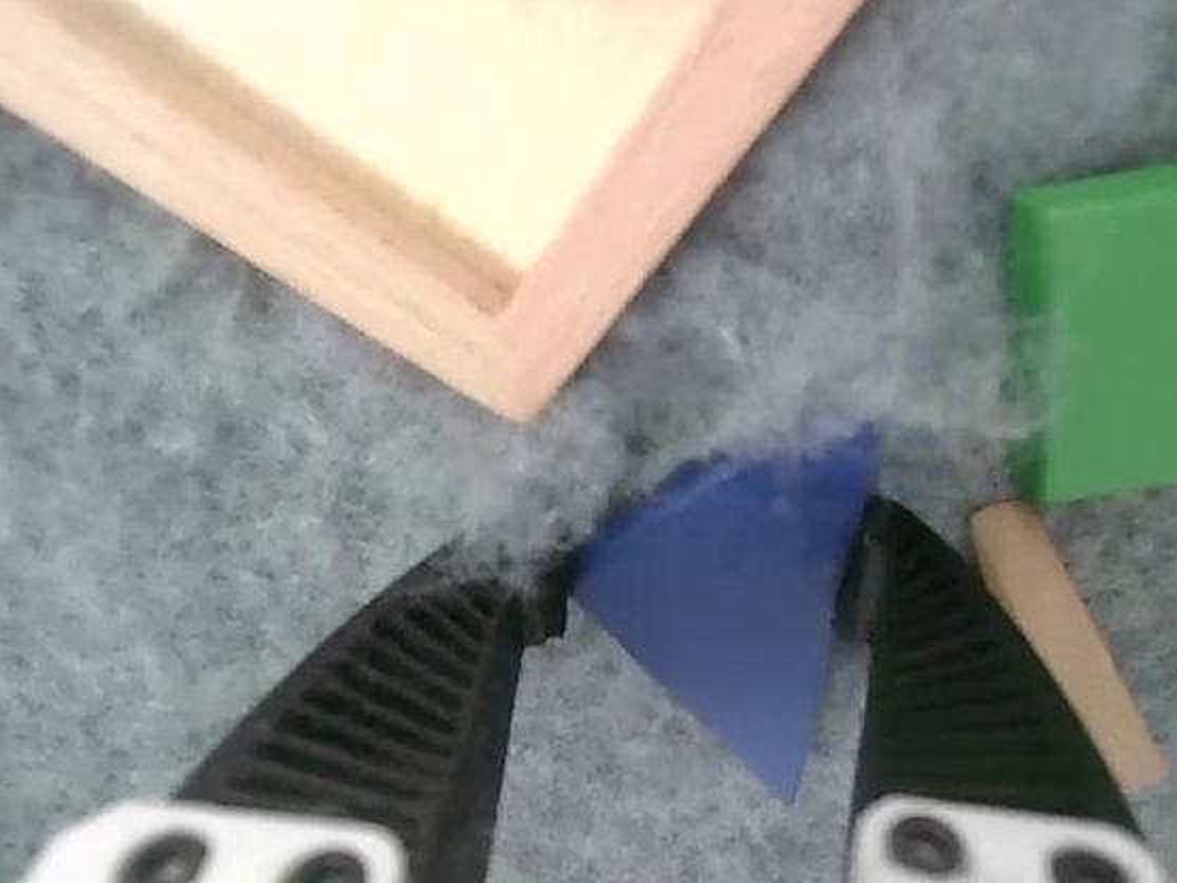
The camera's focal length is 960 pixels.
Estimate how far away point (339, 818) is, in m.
0.076
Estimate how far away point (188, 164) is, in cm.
9.3
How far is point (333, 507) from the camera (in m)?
0.119
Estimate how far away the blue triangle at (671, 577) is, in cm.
12.0
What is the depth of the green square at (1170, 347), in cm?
10.7
